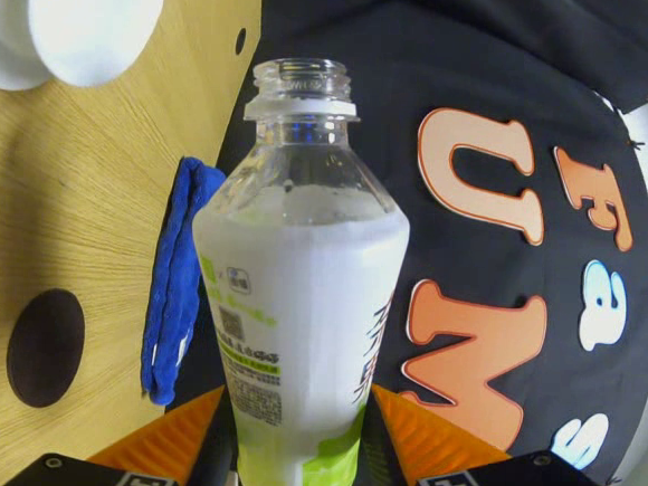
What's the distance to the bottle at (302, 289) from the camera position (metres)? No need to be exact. 0.08 metres
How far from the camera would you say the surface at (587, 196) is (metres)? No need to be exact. 0.75 metres
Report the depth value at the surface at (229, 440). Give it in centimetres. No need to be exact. 11 centimetres
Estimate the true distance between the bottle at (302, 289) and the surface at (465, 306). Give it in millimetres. 563 millimetres
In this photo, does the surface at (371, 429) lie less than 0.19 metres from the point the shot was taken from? Yes
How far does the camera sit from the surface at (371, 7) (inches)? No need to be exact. 27 inches
